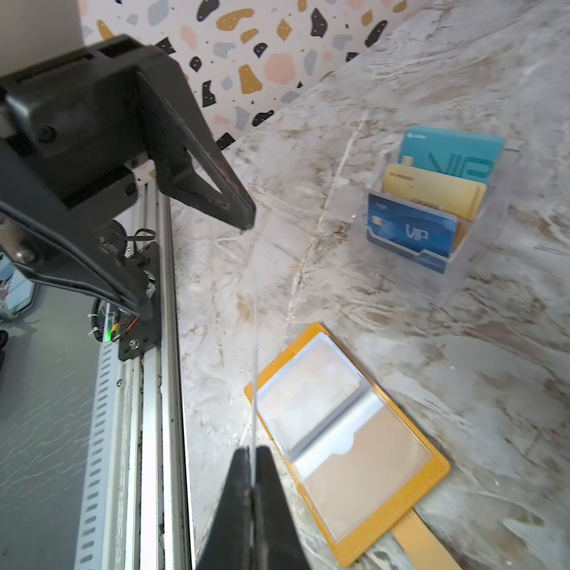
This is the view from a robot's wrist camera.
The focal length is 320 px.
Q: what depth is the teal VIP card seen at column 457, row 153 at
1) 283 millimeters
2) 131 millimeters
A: 1)
